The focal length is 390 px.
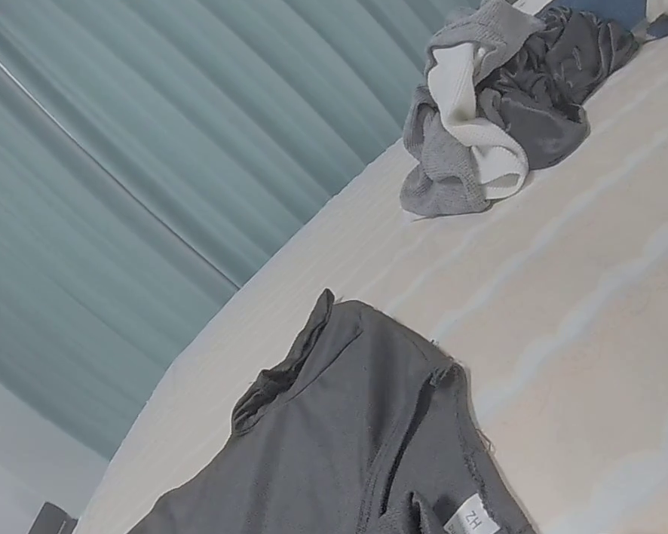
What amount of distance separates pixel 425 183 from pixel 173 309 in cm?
175.4

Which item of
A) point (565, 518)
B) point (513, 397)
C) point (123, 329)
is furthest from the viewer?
point (123, 329)

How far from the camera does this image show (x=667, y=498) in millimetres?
73

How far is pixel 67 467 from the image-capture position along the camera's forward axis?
80.53 inches

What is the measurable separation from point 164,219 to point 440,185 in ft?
5.464

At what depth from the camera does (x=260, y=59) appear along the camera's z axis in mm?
1588

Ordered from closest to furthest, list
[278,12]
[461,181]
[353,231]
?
[461,181] < [353,231] < [278,12]

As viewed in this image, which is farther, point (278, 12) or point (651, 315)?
point (278, 12)

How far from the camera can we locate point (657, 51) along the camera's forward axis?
0.314 m

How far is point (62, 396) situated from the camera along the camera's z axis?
2.103m

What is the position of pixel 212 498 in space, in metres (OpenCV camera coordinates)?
(-0.114, 0.197, 0.305)

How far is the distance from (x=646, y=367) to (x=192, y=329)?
6.646ft

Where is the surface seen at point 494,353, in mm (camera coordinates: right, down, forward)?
(81, 42, 184)

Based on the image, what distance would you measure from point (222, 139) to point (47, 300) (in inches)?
50.58

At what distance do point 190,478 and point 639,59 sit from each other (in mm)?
694

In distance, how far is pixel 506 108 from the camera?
327 mm

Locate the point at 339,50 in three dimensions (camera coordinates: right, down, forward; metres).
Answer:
(0.001, -0.891, 1.570)

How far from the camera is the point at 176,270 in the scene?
6.062 feet

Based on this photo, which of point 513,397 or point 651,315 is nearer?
point 651,315

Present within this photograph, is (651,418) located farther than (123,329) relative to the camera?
No

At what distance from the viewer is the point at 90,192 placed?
176.0cm

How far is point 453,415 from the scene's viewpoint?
0.168 m

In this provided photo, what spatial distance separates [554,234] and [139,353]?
219.4 centimetres
